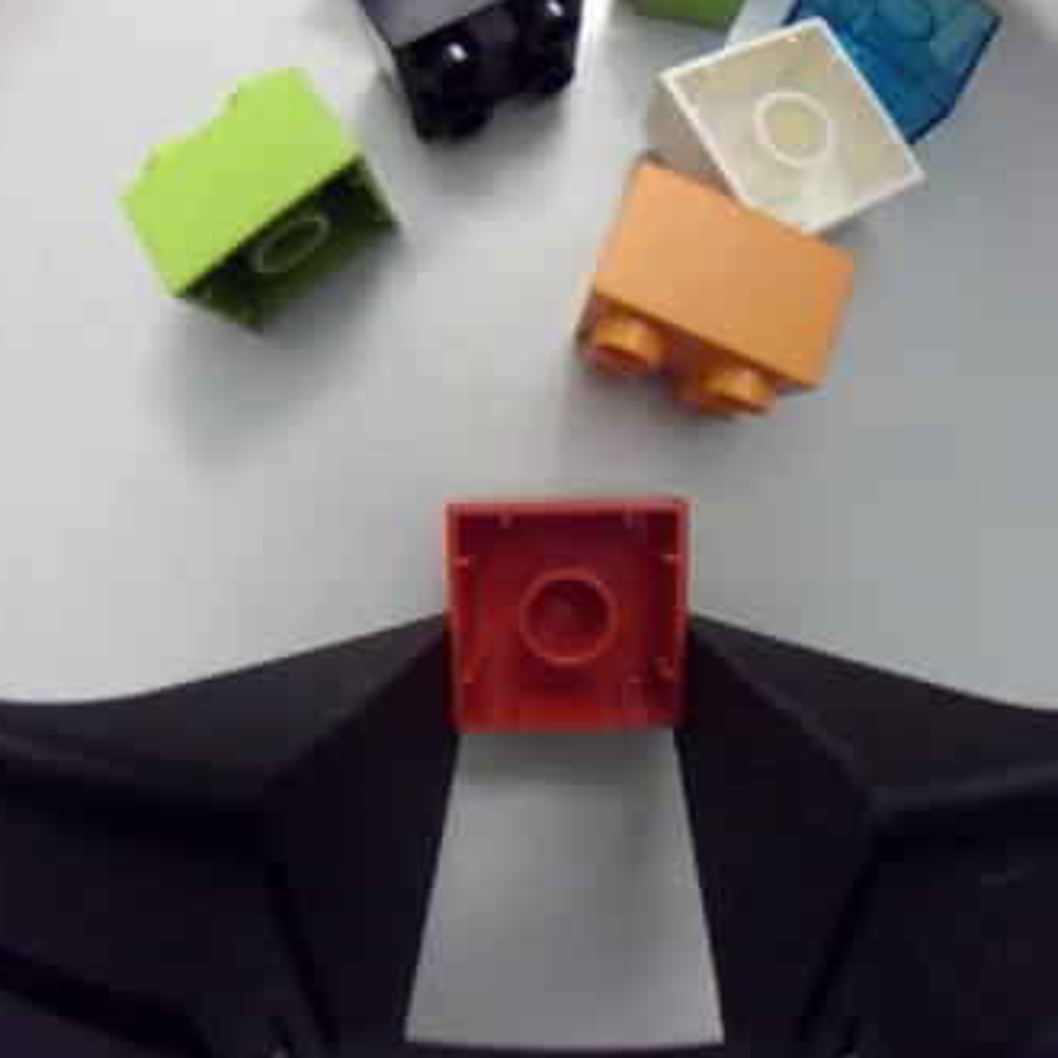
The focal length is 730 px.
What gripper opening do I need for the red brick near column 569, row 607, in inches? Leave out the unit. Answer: 1.2
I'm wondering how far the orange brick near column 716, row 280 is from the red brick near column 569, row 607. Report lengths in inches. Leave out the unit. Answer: 1.8
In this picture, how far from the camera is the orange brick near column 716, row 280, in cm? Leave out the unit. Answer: 8.7
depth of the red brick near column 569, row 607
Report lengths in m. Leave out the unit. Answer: 0.090
